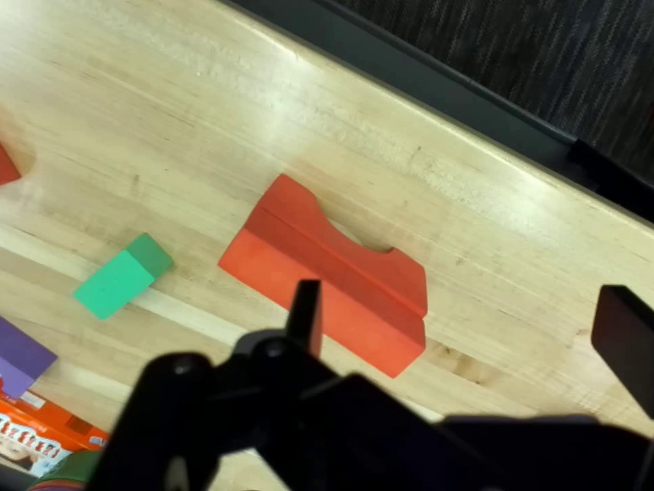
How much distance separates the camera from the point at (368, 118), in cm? 39 centimeters
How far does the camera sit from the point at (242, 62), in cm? 39 centimeters
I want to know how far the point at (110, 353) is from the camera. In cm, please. 54 centimeters
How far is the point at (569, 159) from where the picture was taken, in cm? 132 centimeters
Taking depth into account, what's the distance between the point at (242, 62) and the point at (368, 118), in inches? 4 inches
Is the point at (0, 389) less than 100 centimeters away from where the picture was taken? Yes
